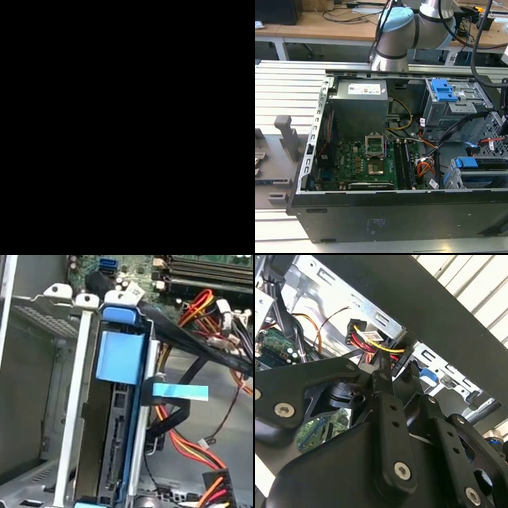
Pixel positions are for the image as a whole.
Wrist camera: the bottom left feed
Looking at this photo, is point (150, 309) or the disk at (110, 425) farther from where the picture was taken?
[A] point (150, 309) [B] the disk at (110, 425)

[A] point (150, 309)

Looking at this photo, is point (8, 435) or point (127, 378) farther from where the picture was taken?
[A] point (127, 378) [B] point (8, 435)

[B] point (8, 435)

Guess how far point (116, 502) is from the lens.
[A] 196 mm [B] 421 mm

[A] 196 mm

